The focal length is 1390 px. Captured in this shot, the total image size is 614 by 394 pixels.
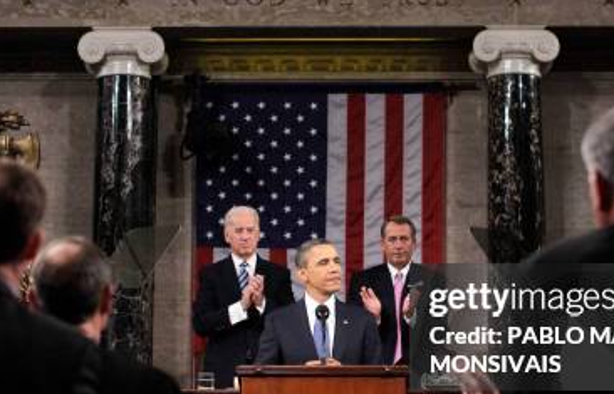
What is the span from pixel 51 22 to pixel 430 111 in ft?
10.9

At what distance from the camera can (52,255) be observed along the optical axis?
3452 mm

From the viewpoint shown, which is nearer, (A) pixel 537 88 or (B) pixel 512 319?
(B) pixel 512 319

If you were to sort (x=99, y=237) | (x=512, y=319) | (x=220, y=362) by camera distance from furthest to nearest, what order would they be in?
(x=99, y=237) → (x=220, y=362) → (x=512, y=319)

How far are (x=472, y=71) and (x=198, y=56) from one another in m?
2.38

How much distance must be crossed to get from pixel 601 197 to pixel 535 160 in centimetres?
840

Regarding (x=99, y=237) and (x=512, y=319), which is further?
(x=99, y=237)

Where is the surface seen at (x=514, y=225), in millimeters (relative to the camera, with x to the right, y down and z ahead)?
(1630, 224, 10955)

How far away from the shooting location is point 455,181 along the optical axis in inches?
475

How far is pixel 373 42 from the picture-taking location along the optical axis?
12.1 metres

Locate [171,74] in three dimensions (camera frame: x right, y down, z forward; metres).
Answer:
(-1.17, -1.06, 12.13)

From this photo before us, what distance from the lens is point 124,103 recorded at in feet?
36.8

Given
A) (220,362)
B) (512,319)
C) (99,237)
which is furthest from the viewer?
(99,237)

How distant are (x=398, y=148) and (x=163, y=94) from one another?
2.11 m

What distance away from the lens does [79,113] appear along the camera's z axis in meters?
12.3

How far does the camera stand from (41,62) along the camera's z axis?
1232cm

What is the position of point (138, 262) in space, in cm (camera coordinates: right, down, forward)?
(-134, 52, 1106)

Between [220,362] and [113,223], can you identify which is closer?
[220,362]

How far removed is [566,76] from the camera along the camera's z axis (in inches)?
482

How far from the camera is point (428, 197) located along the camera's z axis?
39.3ft

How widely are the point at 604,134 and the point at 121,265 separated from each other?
28.0ft

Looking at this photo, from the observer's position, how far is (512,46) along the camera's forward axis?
36.7 feet

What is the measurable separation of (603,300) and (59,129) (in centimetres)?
998
